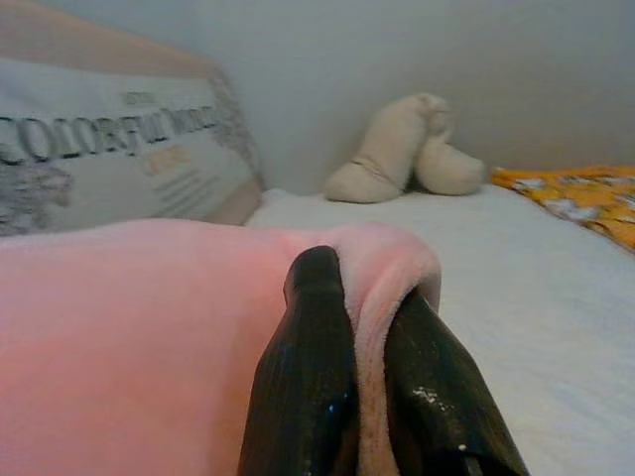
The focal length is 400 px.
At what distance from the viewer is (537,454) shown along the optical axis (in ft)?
1.179

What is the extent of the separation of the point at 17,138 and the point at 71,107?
131mm

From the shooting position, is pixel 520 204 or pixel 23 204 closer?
pixel 23 204

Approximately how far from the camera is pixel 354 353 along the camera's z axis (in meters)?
0.060

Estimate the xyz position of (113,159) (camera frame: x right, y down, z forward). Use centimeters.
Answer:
(-34.6, -12.6, 68.6)

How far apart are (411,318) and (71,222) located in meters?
0.625

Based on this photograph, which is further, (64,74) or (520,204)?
(520,204)

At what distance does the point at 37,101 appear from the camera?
1.844ft

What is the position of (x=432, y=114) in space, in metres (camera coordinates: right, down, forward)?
(0.339, -0.349, 1.187)

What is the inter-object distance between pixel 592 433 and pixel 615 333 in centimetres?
19.6

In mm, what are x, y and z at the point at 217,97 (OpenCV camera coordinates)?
(-301, -412, 1225)

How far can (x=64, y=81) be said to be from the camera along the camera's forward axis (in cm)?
62.4

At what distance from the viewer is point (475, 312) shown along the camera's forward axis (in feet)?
1.931

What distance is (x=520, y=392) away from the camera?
0.431 meters

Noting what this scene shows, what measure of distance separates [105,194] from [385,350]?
0.687m

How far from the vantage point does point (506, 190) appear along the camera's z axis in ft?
3.914

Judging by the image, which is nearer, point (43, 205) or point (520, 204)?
point (43, 205)

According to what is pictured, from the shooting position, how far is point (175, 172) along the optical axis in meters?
0.868

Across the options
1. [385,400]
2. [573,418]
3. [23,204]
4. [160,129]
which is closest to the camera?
[385,400]

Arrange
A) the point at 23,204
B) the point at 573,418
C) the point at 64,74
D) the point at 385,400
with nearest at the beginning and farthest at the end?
the point at 385,400, the point at 573,418, the point at 23,204, the point at 64,74

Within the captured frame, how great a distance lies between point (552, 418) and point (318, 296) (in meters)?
0.434

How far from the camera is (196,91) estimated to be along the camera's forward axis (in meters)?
1.088

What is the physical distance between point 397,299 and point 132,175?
75.4 centimetres
